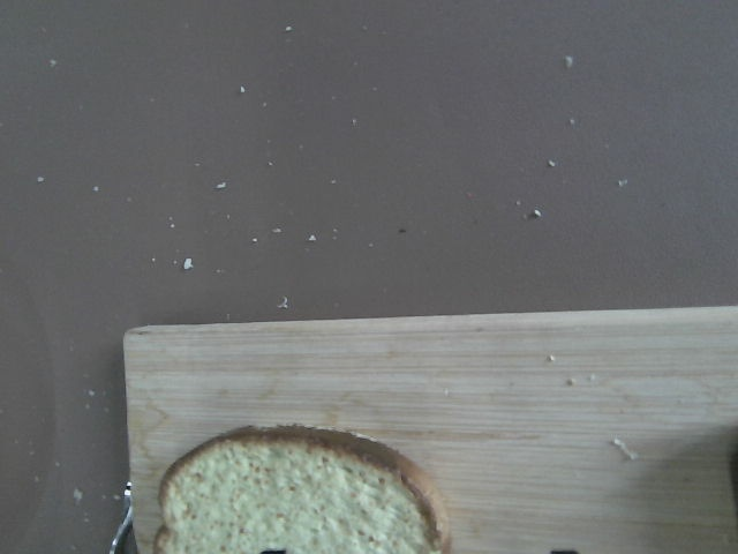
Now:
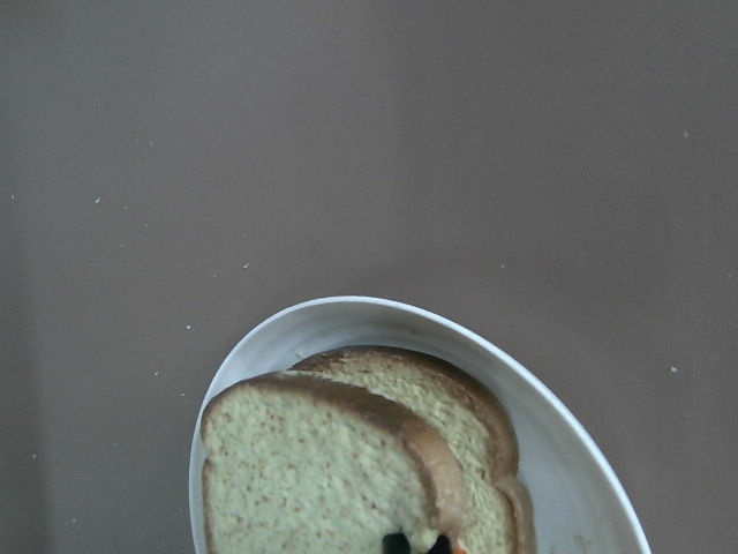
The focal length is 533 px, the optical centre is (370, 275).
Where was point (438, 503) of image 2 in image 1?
moved
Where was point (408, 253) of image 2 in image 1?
out of view
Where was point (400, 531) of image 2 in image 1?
out of view
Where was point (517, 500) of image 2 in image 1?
out of view
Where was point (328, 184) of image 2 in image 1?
out of view
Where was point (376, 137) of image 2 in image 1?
out of view
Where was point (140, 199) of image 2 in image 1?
out of view
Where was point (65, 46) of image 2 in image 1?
out of view
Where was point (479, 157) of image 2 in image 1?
out of view
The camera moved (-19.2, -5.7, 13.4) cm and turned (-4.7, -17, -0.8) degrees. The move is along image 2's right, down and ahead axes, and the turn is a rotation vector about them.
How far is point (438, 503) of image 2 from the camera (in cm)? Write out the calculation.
In image 1: it moved, so can't triangulate
Depth ~ 14.1 cm
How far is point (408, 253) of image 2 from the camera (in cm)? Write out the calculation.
In image 1: out of view, so can't triangulate
Depth ~ 21.5 cm
